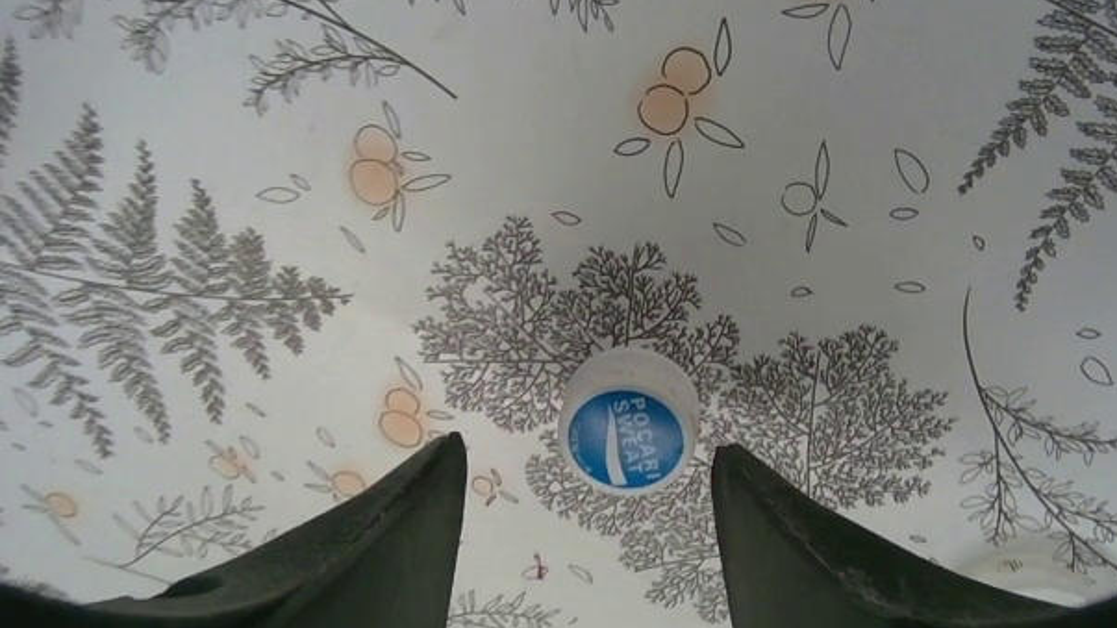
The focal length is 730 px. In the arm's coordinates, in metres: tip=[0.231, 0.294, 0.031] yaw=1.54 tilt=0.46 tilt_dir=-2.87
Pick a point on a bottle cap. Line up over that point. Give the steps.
Bottle cap: at (628, 421)
Spot straight below the gripper: (590, 446)
Gap right in the picture ≈ 0.008 m
Gap up in the picture ≈ 0.007 m
Picture right, in the arm's axes = (cos(yaw), sin(yaw)) = (cos(1.54), sin(1.54)) = (0.031, 1.000)
Picture up, in the arm's axes = (-sin(yaw), cos(yaw)) = (-1.000, 0.031)
Move = gap right · picture right + gap up · picture up = 0.008 · (0.031, 1.000) + 0.007 · (-1.000, 0.031) = (-0.007, 0.008) m
Goal = tip + move = (0.231, 0.294) + (-0.007, 0.008) = (0.224, 0.302) m
Distance to move = √((-0.007)² + 0.008²) = 0.011 m
Lined up before the move (within 0.02 m)? 0.011 < 0.02, so yes
